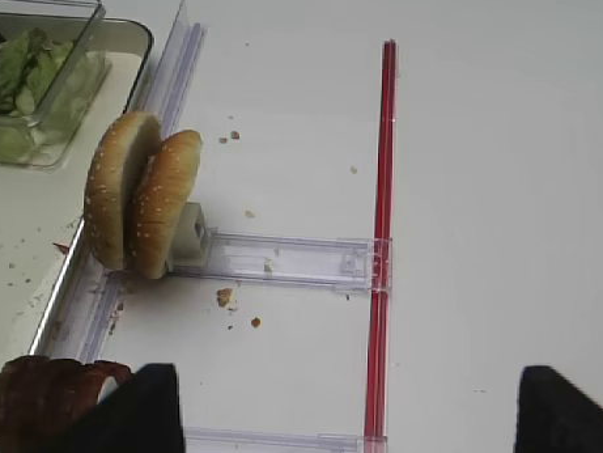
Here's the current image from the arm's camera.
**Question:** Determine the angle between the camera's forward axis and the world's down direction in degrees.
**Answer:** 37

